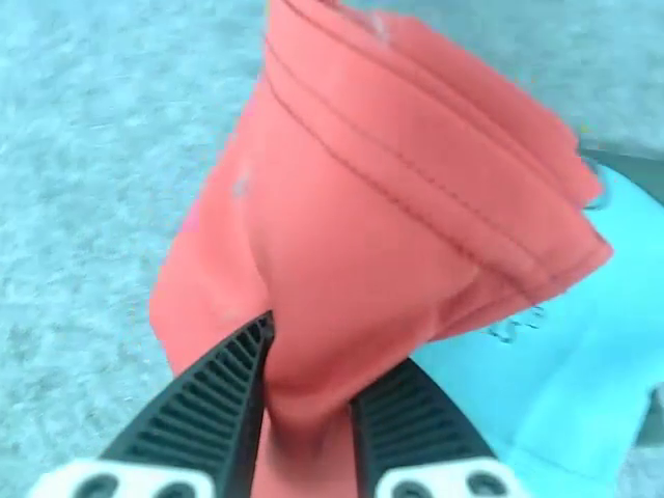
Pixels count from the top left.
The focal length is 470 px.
1. Can you tell how far the point at 588,31 is from the camera? Answer in centimetres. Answer in JSON.
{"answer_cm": 27.0}
2. Please tell me the depth of the point at 648,17 as seen from the camera. Answer in centimetres. Answer in JSON.
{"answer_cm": 27.0}
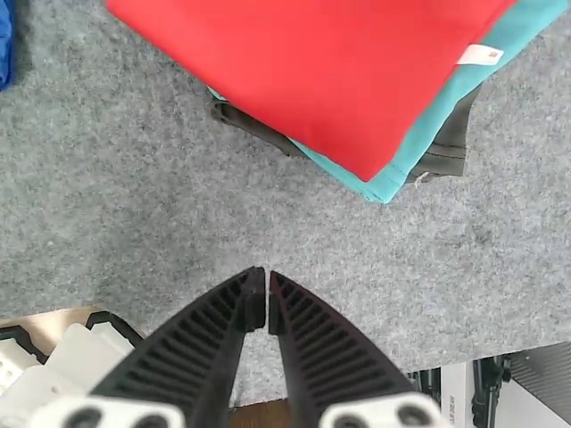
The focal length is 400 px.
3. Can you tell how far the point at 62,91 is from the camera? Answer in centimetres. Answer in JSON.
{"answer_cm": 21.7}
4. Please tell me the depth of the point at 201,67 as seen from the camera. Answer in centimetres. Answer in JSON.
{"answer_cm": 17.5}
